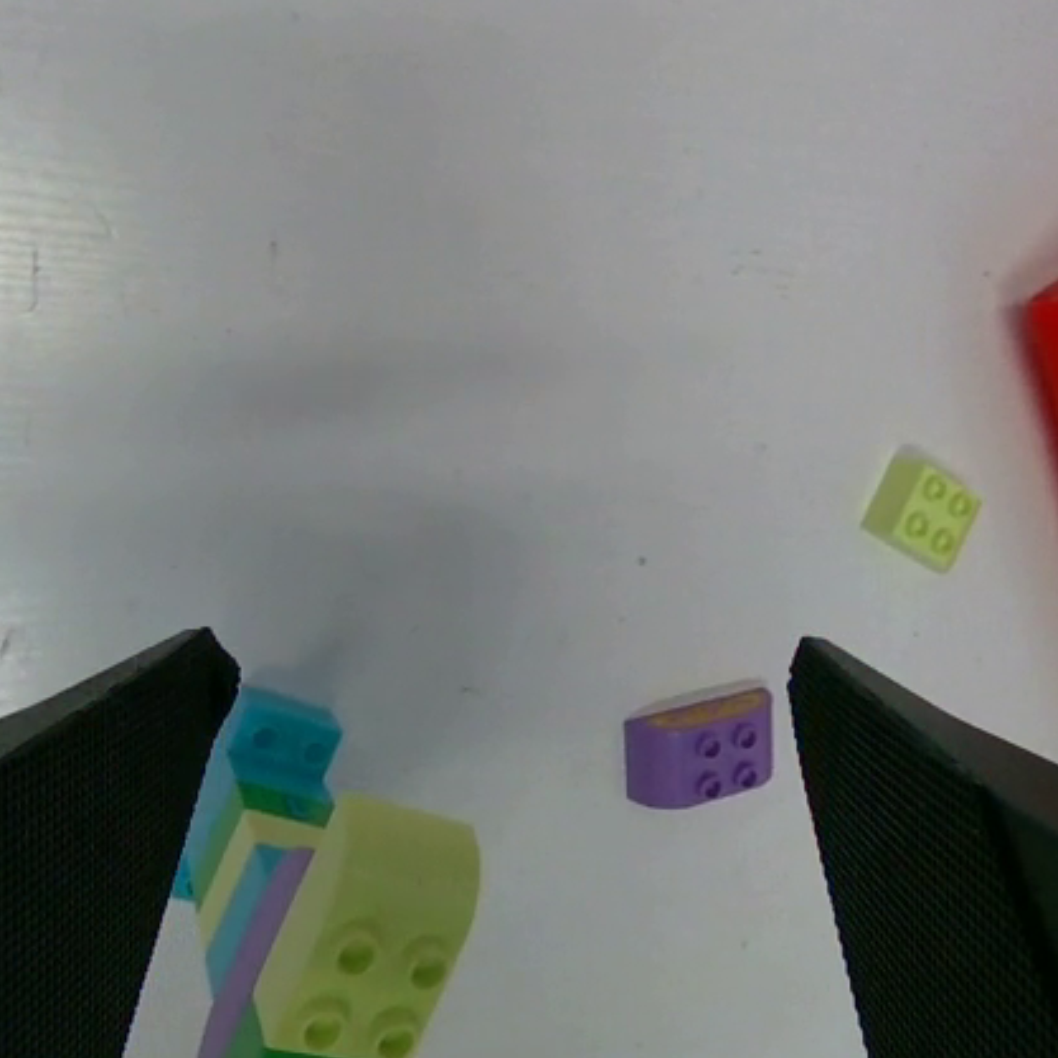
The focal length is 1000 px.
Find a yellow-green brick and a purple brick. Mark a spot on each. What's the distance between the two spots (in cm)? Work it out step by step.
Yellow-green brick: pixel (919, 511), depth ≈ 38.6 cm
Purple brick: pixel (693, 752), depth ≈ 36.2 cm
Difference across the image ≈ 12.7 cm
Depth difference = 38.6 − 36.2 = 2.4 cm
Total distance = √(difference across the image² + depth difference²) = √(12.7² + 2.4²) = 12.9 cm
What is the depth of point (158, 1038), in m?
0.318
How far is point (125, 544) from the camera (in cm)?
28.6
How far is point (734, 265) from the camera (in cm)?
35.1
